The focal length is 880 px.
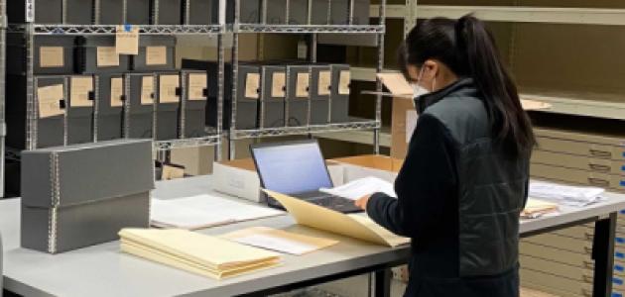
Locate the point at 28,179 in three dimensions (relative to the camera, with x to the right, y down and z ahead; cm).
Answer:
(-63, 7, 195)

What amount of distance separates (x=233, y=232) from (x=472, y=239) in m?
0.60

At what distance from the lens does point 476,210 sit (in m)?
1.94

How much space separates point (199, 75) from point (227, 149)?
0.74 meters

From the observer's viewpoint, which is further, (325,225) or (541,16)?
(541,16)

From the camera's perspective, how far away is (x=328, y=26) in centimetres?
432

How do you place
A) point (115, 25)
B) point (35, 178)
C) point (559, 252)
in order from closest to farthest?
1. point (35, 178)
2. point (115, 25)
3. point (559, 252)

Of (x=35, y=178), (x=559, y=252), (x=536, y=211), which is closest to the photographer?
(x=35, y=178)

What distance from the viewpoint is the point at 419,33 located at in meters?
2.00

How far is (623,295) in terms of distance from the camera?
13.1 feet

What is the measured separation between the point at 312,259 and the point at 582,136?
2.48 meters

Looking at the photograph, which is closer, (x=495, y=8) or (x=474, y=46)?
(x=474, y=46)

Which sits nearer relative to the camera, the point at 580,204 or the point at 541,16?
the point at 580,204

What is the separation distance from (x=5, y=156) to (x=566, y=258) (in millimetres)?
2538

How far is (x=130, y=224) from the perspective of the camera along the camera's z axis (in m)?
2.11

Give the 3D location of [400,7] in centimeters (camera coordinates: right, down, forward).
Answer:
(48, -77, 478)

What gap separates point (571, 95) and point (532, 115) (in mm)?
387

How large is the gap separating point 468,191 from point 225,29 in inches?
86.2

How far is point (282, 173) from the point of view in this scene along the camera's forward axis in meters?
2.54

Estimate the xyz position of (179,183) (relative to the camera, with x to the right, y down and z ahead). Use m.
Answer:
(-0.43, 0.11, 2.81)

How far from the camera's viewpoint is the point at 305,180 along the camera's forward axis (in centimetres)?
258

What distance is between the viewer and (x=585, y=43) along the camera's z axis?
4.93 m

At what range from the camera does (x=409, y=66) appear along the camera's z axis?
2.05m
